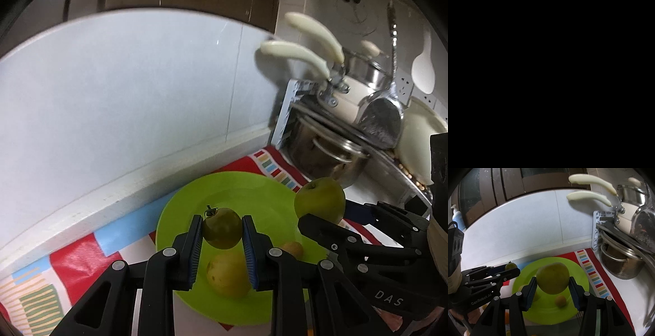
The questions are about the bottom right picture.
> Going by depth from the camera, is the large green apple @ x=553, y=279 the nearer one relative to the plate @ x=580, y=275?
yep
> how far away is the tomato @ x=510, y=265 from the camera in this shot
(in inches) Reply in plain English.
Measured from the camera, the tomato @ x=510, y=265 is 5.8 in away.
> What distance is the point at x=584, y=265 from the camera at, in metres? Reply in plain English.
From where the picture was taken, the point at x=584, y=265 is about 0.254 m away.
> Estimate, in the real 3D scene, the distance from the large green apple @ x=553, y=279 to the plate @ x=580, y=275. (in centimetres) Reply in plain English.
distance from the large green apple @ x=553, y=279 to the plate @ x=580, y=275 is roughly 14.5 cm
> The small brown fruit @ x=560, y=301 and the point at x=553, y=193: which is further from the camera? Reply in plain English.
As for the small brown fruit @ x=560, y=301 and the point at x=553, y=193, the farther away is the point at x=553, y=193.
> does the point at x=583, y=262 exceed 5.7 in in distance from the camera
yep
